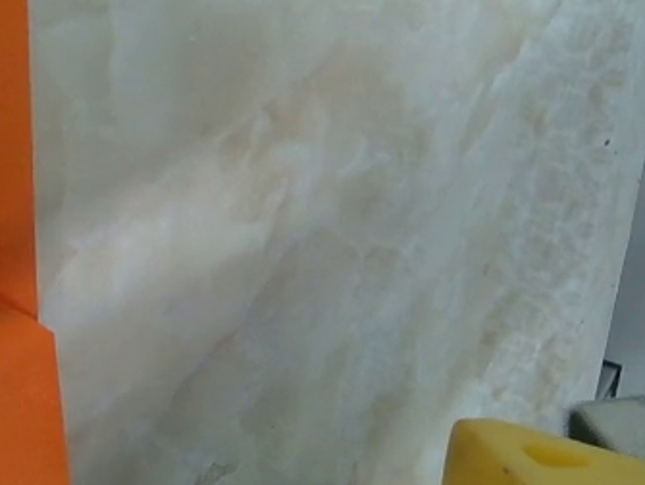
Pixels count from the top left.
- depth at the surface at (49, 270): 4.0 inches
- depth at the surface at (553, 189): 13.0 inches
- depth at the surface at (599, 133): 15.0 inches
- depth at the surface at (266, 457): 6.8 inches
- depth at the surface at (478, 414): 12.5 inches
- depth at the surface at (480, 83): 8.9 inches
